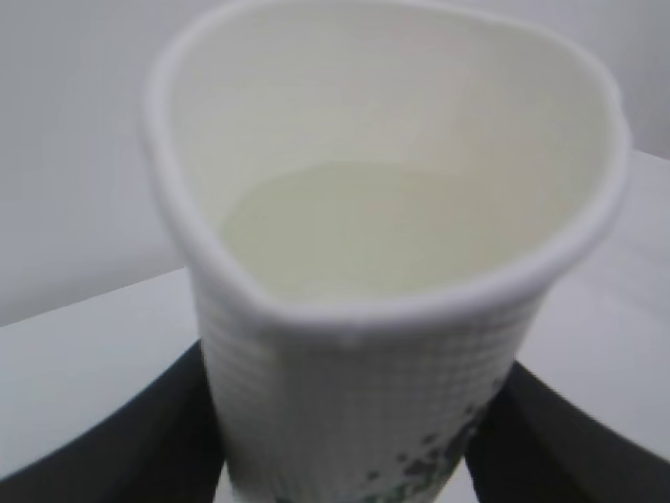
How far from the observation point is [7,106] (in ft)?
0.64

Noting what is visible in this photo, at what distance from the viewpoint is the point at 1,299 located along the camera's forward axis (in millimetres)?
235

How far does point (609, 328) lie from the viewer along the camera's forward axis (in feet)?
0.84

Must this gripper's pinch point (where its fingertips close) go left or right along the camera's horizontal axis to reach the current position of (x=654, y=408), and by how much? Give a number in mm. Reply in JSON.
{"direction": "right", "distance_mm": 128}

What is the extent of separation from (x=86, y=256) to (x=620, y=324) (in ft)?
0.86

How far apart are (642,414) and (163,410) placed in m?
0.20

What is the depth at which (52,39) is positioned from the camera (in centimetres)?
19.2

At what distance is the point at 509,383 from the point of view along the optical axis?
0.306ft

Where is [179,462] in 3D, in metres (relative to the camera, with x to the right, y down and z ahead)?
(-0.025, 0.037, 0.084)

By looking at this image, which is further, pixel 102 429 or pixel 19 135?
pixel 19 135

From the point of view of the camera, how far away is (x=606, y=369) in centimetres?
22.9

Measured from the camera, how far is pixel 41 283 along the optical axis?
242 mm

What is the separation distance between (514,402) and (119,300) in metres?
0.22

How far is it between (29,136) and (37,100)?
0.02m

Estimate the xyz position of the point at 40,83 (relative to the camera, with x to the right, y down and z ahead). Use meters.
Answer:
(-0.112, -0.057, 0.198)

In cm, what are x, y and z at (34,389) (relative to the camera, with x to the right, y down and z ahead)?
(-11.9, 6.1, 20.6)

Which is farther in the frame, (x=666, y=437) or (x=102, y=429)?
(x=666, y=437)

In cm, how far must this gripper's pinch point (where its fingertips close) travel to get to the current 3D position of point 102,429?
5.6

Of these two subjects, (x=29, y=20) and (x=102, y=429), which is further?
(x=29, y=20)

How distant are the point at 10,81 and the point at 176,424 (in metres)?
0.17

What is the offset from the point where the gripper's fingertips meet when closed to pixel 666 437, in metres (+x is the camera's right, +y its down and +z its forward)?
(0.124, 0.043, 0.079)

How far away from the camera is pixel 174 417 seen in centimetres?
8.2

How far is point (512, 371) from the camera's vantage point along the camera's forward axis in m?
0.10

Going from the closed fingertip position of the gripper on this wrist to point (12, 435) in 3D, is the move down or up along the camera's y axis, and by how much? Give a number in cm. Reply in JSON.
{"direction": "down", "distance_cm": 3.6}

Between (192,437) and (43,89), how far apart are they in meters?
0.17
